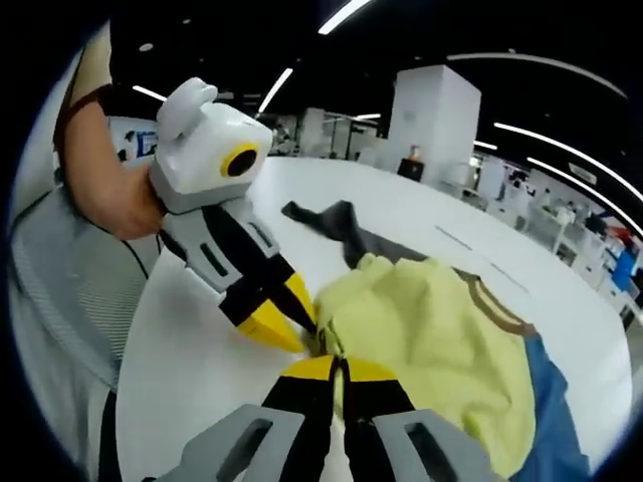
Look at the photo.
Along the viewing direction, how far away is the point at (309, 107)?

4.67 metres

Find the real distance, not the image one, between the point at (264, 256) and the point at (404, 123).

3.44 metres

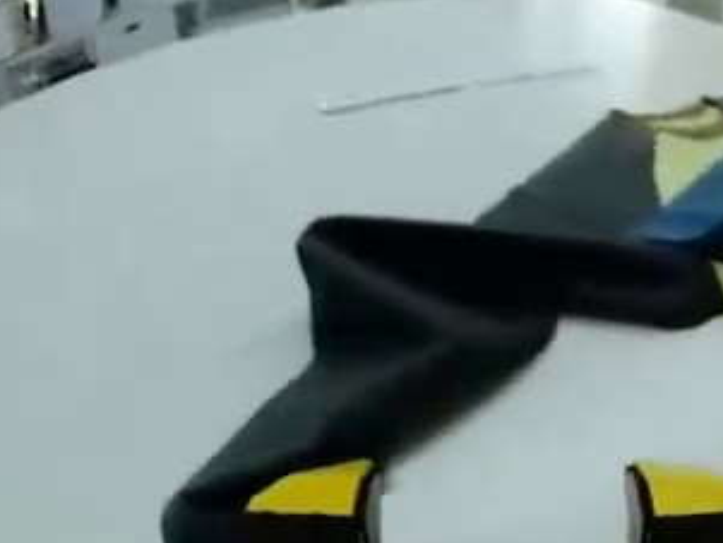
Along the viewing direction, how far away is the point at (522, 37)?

0.57 metres

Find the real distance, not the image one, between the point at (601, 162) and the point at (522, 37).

0.36 metres

